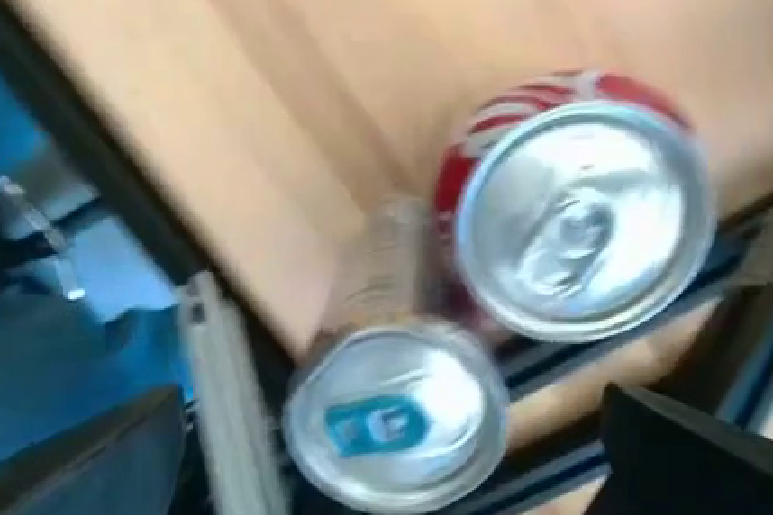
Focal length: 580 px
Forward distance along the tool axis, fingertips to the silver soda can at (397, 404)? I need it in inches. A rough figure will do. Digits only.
1
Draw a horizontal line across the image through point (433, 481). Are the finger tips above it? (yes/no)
yes
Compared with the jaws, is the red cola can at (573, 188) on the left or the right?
right
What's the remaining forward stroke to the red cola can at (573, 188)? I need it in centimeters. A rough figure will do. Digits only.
3
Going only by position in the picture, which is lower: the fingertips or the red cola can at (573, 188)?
the fingertips
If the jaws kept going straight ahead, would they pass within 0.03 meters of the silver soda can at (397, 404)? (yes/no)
yes
